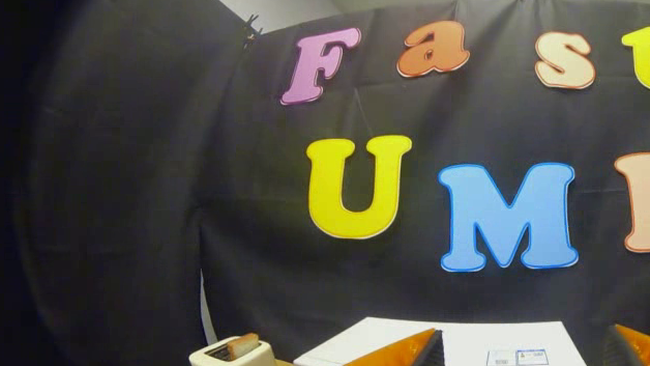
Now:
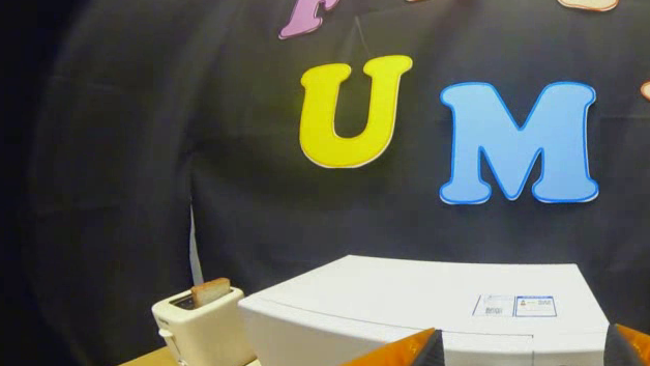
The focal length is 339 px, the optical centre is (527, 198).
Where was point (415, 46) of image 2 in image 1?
[413, 126]
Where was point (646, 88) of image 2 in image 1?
[619, 163]
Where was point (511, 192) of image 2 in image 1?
[503, 261]
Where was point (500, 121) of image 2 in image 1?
[492, 200]
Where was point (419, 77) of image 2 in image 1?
[418, 157]
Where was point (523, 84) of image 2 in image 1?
[510, 165]
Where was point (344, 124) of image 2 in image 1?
[351, 199]
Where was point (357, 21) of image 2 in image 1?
[356, 94]
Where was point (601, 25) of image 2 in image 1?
[580, 101]
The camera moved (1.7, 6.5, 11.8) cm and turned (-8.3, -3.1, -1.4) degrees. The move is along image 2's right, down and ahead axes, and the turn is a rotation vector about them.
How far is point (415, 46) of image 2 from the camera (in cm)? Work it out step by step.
Match in image 1: (413, 126)
Lens distortion: too large to triangulate
Estimated depth: about 73.6 cm
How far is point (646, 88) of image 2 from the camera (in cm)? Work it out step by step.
Match in image 1: (619, 163)
Lens distortion: too large to triangulate
Estimated depth: about 70.9 cm
